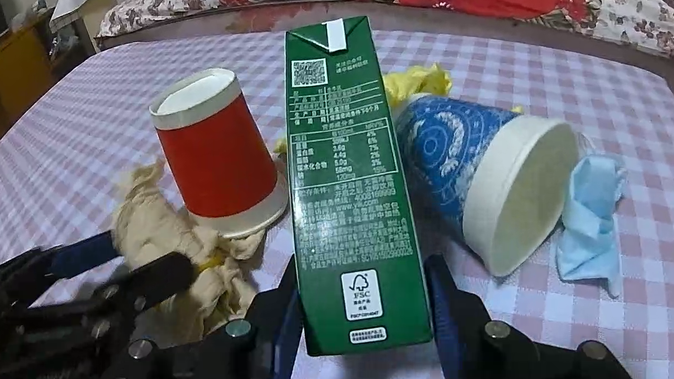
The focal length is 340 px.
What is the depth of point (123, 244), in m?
0.15
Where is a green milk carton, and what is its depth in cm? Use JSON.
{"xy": [351, 183], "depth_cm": 10.8}
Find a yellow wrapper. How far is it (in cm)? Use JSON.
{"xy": [416, 78], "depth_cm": 19.0}
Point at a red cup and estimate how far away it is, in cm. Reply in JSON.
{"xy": [218, 156], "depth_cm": 16.0}
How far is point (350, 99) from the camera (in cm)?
12.0
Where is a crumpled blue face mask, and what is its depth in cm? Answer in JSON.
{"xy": [589, 215], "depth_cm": 12.4}
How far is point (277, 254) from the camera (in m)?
0.18
